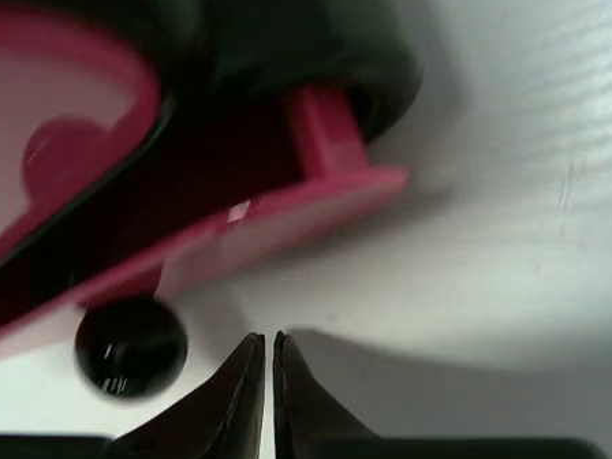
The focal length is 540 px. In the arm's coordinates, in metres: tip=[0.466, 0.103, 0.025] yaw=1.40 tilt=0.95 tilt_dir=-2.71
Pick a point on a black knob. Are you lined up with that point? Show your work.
Black knob: at (130, 344)
Spot straight below the gripper: (289, 341)
Error right in the picture: about -0.023 m
Error up in the picture: about 0.003 m
Picture right, in the arm's axes = (cos(yaw), sin(yaw)) = (cos(1.40), sin(1.40)) = (0.170, 0.985)
Picture up, in the arm's axes = (-sin(yaw), cos(yaw)) = (-0.985, 0.170)
Move = error right * picture right + error up * picture up = -0.023 * (0.170, 0.985) + 0.003 * (-0.985, 0.170) = (-0.007, -0.022) m
Goal = tip + move = (0.466, 0.103) + (-0.007, -0.022) = (0.459, 0.081) m
Length of the move = sqrt((-0.007)^2 + (-0.022)^2) = 0.023 m
Lined up (within 0.02 m)? 0.023 >= 0.02, so no
